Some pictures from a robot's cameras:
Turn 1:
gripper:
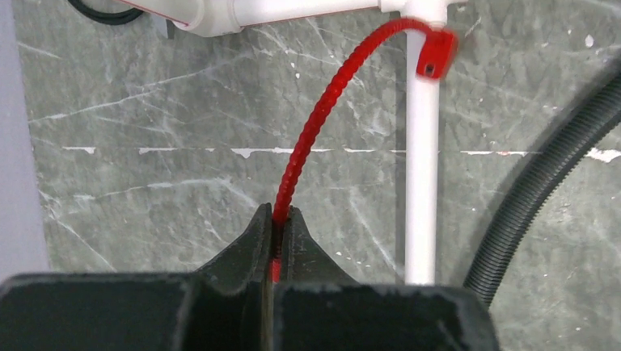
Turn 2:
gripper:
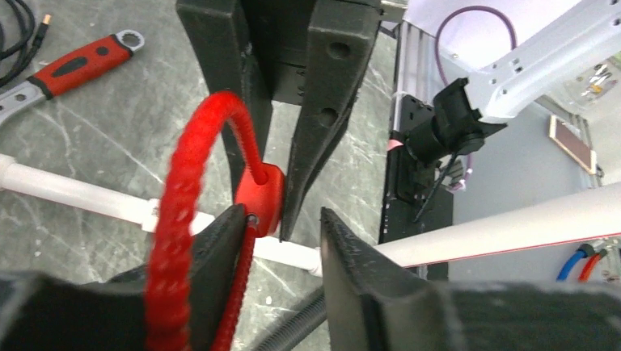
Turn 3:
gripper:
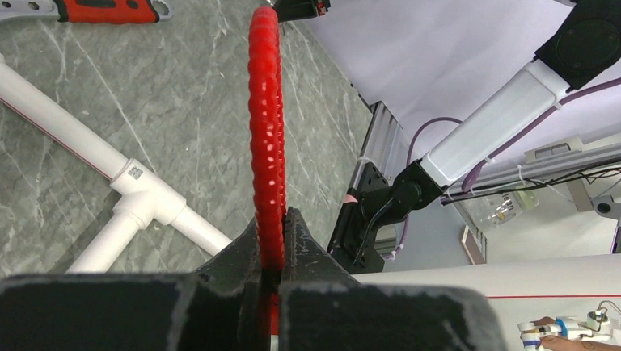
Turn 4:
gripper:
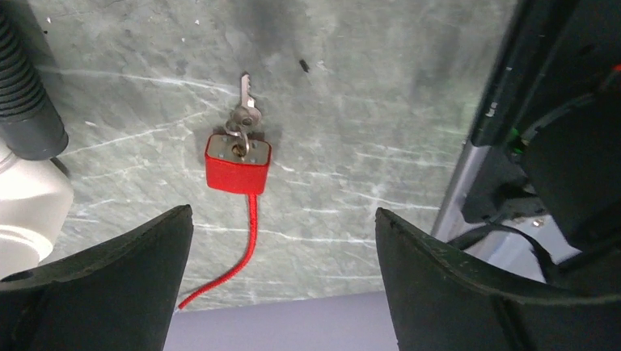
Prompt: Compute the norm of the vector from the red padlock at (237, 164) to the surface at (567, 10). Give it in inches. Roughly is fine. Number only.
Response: 6

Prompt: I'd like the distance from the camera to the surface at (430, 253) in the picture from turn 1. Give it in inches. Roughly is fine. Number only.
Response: 12

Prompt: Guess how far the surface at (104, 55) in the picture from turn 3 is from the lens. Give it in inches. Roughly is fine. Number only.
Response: 14

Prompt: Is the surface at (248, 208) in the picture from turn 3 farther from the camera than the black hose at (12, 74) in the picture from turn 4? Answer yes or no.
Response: yes

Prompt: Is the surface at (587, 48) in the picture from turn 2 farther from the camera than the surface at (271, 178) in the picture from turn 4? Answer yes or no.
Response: yes

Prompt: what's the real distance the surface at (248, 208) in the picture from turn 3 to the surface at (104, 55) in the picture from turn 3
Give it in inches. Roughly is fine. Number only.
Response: 9

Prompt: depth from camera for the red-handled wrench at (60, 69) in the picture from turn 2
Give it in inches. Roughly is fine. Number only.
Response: 14

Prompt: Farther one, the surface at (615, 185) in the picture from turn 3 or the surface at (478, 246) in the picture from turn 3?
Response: surface at (478, 246) in the picture from turn 3

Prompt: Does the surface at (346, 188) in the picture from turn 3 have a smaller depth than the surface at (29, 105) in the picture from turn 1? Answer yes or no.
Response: no

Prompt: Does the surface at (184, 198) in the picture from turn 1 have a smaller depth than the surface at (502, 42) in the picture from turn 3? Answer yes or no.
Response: yes

